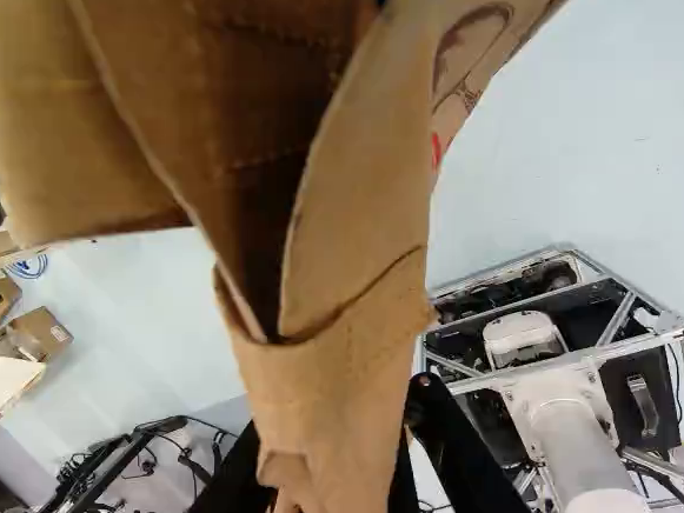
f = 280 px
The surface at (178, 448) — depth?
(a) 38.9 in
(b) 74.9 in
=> b
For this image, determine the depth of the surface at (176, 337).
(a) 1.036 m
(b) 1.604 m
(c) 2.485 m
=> b
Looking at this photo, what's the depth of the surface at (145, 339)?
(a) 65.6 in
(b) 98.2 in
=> a
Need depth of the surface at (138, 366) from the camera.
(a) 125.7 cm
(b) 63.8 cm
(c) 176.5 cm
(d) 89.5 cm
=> c
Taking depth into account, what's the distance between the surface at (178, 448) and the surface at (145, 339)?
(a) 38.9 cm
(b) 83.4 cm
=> b
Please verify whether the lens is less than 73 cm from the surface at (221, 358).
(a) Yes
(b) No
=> b
